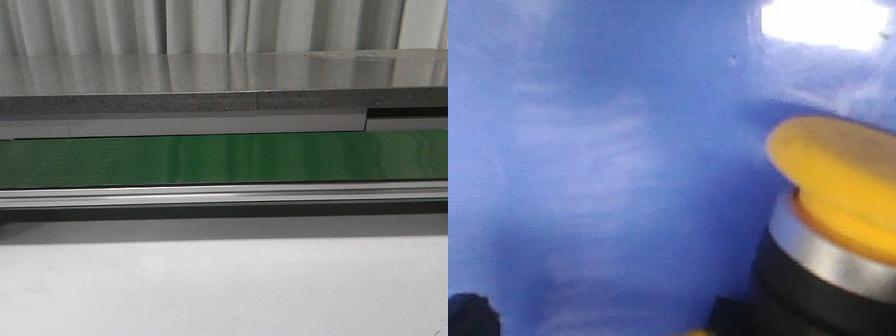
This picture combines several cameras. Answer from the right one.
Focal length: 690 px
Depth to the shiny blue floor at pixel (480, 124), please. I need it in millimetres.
Roughly 120 millimetres
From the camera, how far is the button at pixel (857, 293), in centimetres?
Roughly 9.9 centimetres
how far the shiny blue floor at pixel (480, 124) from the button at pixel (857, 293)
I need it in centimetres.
Roughly 6.8 centimetres
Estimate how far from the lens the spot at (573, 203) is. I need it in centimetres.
Roughly 12.3 centimetres
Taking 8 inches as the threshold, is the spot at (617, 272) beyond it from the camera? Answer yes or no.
No
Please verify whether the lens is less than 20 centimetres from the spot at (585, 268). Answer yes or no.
Yes
